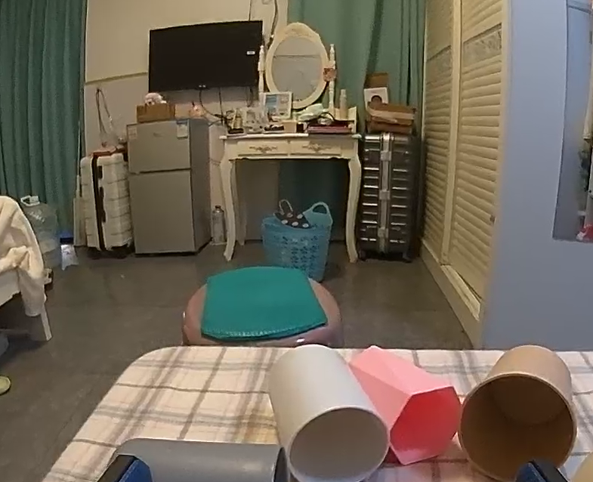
Please tell me the depth of pixel (37,316) as seen from the camera.
A: 0.35 meters
B: 1.60 meters
C: 0.75 meters
D: 3.41 meters
-> B: 1.60 meters
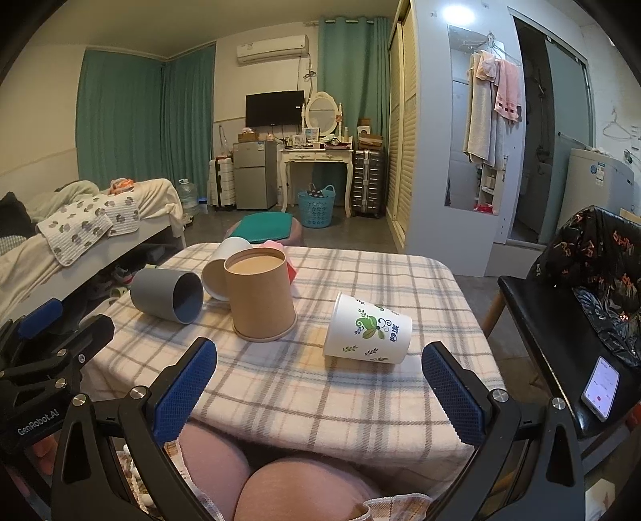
Please tell me the depth of pixel (145,256) as seen from the camera.
A: 1.57 meters
B: 2.79 meters
-> A: 1.57 meters
